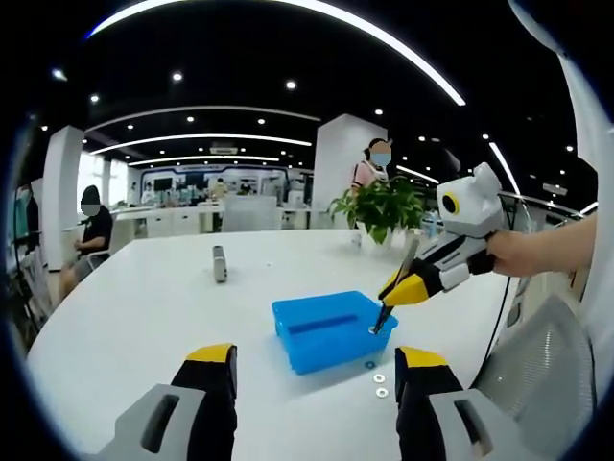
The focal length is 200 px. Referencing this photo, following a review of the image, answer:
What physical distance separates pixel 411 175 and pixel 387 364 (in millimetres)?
4820

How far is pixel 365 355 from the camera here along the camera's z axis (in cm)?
27.4

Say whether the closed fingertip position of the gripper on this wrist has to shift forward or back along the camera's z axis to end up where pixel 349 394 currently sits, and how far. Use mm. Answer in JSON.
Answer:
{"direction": "forward", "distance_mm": 87}

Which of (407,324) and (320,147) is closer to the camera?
(407,324)

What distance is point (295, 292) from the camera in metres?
0.465

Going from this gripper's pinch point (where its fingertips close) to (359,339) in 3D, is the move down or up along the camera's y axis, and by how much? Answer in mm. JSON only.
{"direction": "down", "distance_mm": 64}

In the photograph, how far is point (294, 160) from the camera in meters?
4.989

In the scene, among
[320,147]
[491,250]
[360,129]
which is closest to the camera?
[491,250]

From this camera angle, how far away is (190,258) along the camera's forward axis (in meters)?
0.602

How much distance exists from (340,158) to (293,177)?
2066 millimetres

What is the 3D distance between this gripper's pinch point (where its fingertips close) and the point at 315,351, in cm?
12.5

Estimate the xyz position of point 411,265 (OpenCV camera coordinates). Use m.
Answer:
(0.105, 0.019, 0.213)

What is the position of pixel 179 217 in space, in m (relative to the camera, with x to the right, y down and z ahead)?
(-1.713, -0.391, 2.059)

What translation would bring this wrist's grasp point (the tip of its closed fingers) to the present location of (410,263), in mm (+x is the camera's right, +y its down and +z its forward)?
(99, -42, 94)

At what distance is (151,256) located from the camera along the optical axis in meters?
0.573

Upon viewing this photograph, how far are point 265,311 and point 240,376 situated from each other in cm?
16.9

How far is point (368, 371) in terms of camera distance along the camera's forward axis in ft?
0.794

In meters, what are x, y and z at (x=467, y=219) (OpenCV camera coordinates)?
(0.164, -0.033, 0.177)

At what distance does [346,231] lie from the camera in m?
1.294

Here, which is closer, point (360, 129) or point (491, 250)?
point (491, 250)

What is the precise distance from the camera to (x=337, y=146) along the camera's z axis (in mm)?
3058

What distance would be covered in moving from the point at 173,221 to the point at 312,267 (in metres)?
2.292

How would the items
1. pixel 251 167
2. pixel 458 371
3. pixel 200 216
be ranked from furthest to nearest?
pixel 251 167, pixel 200 216, pixel 458 371

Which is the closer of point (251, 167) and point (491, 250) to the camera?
point (491, 250)

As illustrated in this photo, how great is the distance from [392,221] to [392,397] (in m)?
0.632

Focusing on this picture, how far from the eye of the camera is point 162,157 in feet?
12.225

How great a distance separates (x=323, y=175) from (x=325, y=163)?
0.214 meters
